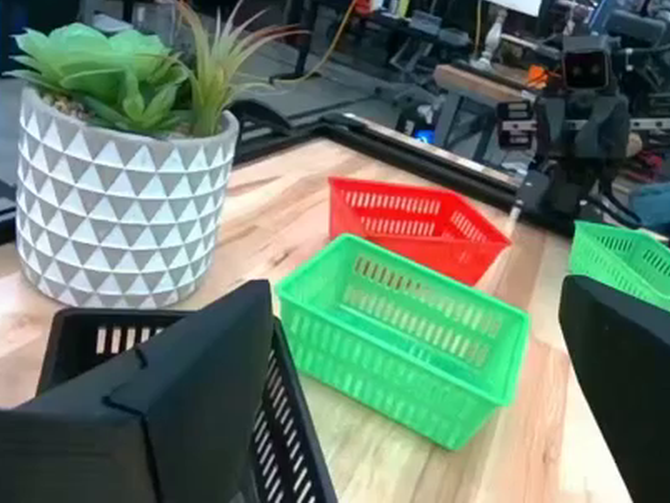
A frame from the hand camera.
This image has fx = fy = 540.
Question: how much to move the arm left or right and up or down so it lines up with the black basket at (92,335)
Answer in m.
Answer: left 0.150, down 0.098

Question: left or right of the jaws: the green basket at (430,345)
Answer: right

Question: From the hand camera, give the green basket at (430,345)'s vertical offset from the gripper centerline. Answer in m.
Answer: down 0.184

